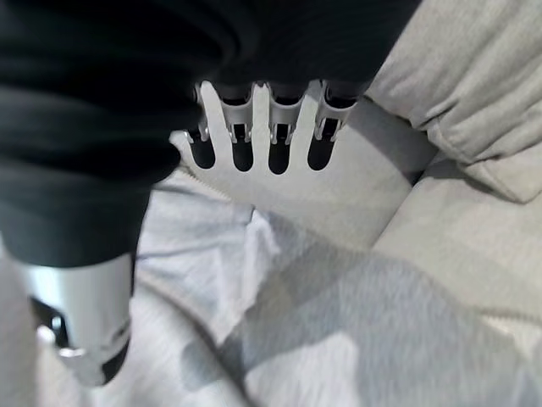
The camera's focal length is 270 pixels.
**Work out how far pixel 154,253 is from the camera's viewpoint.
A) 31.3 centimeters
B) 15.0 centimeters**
B

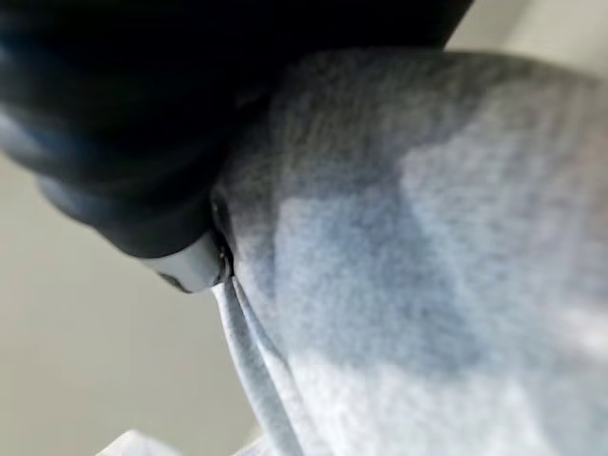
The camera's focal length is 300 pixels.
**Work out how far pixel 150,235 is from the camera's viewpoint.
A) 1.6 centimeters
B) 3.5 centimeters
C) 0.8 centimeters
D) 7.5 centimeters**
D

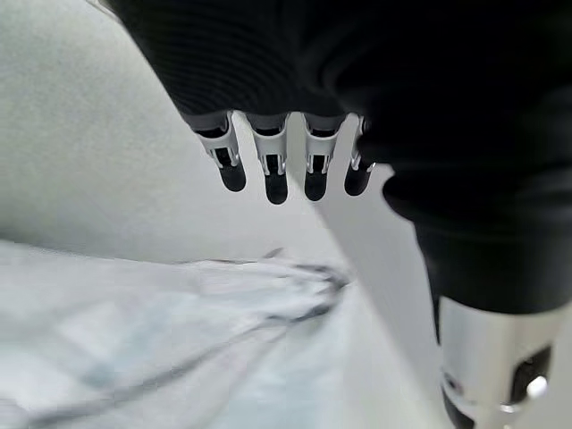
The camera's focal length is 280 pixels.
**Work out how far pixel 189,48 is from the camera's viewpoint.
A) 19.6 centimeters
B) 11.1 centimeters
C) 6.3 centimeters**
C

